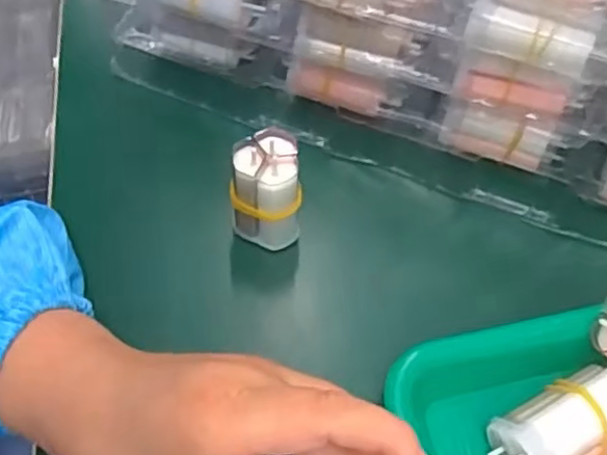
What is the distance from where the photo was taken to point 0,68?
2.100 ft

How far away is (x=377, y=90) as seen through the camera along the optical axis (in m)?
0.407

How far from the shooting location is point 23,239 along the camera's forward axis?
326 millimetres

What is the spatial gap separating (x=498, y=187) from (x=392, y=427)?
20.7 cm

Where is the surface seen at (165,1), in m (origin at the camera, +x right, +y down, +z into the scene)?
(-0.085, -0.139, 0.401)

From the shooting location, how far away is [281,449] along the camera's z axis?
0.233 metres

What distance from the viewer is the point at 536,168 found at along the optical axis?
1.318ft

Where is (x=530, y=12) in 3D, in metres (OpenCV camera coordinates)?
(0.113, -0.108, 0.338)

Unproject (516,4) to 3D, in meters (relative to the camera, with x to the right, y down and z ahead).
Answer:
(0.106, -0.112, 0.337)

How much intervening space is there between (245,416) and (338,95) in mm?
242

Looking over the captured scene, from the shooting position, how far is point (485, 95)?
378 millimetres

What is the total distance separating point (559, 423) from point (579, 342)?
0.047 metres

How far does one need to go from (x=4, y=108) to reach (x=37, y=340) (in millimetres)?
423

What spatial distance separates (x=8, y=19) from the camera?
2.270 ft

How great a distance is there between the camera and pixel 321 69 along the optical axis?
0.411m

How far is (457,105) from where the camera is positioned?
1.271ft

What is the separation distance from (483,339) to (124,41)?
11.40 inches

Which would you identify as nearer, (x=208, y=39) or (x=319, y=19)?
(x=319, y=19)

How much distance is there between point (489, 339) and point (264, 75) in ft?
0.693
